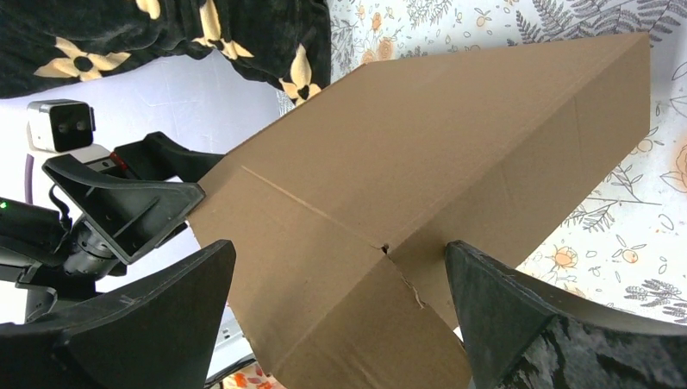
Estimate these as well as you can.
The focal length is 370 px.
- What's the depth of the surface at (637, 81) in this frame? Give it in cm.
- About 19.3 cm.
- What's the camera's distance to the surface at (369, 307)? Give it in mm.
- About 136 mm.
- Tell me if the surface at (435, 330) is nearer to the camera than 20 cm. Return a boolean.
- True
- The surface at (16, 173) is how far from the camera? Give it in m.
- About 0.680 m.
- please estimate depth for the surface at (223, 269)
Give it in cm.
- About 13.1 cm.
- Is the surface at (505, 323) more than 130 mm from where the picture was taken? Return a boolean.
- False
